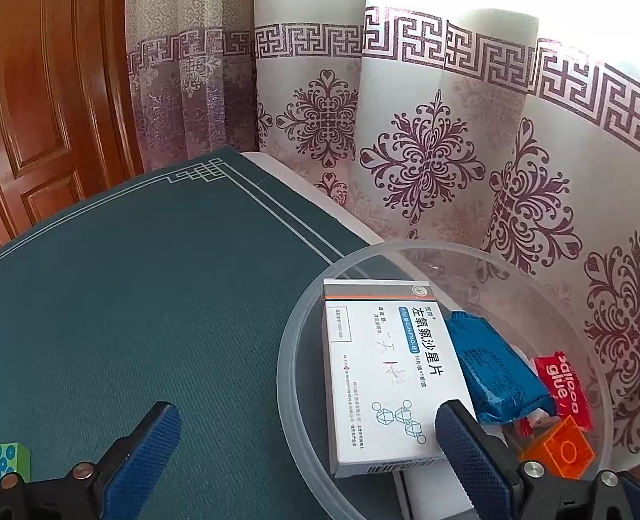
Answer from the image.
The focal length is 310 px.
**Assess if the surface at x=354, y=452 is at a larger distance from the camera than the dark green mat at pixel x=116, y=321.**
No.

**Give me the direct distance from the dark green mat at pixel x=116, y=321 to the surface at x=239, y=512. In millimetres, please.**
About 165 millimetres.

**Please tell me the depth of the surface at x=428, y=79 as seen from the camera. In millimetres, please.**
About 221 millimetres.

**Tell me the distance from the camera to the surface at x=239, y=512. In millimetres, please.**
About 111 millimetres.

